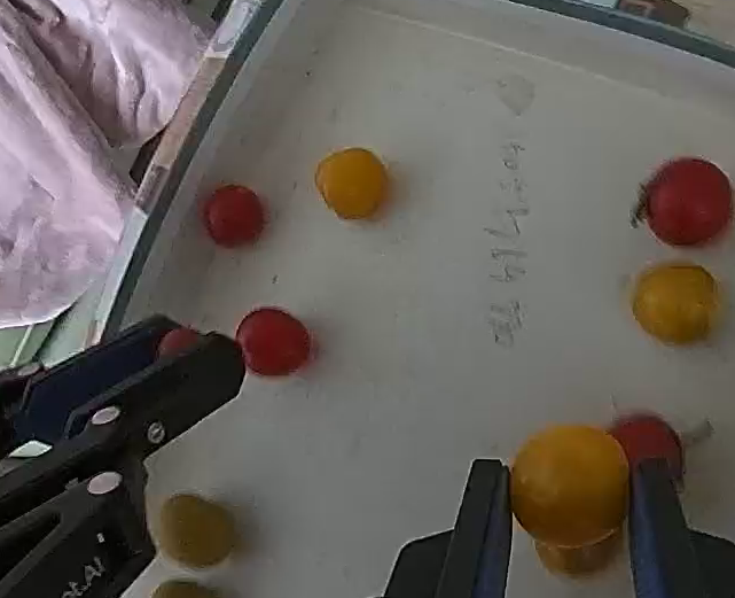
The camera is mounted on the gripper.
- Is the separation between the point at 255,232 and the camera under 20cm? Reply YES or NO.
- NO
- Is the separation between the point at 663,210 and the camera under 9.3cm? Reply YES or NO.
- NO
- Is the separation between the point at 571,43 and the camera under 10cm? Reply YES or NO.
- NO
